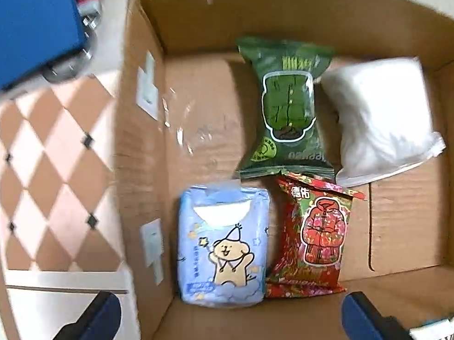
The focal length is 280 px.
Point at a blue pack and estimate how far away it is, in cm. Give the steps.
Pixel: (223, 222)
Edge pixels: (219, 306), (225, 185)
Size in pixels = sqrt((225 - 219)**2 + (306 - 185)**2) = 121 px
Physical size ~ 10.1 cm
Depth = focal length * physical size / size in pixels = 280 * 10.1 / 121 = 23.4 cm
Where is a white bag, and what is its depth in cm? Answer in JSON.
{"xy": [379, 100], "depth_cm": 20.2}
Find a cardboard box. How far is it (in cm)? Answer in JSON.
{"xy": [433, 224], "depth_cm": 26.3}
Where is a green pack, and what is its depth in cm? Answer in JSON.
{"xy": [287, 68], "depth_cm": 21.1}
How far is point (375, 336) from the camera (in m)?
0.081
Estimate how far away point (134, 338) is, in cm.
27.3
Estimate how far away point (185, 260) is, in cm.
22.8
